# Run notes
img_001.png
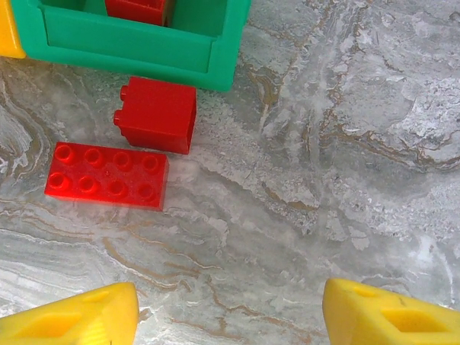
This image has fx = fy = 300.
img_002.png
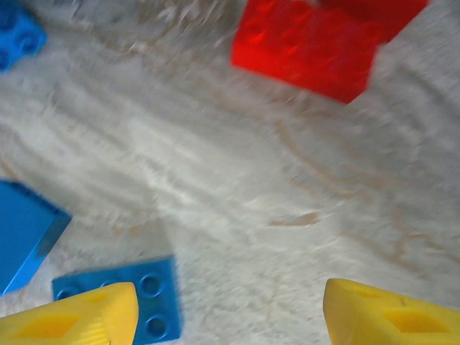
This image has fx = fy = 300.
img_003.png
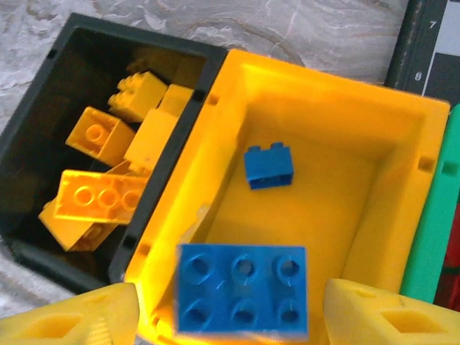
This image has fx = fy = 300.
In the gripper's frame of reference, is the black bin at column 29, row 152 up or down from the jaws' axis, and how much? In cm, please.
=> up: 0.5cm
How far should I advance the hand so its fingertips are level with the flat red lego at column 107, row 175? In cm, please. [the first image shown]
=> 8.4cm
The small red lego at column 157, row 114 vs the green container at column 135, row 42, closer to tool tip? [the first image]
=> the small red lego
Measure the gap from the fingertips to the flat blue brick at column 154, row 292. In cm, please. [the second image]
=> 3.9cm
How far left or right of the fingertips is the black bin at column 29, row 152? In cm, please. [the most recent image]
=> left: 13.7cm
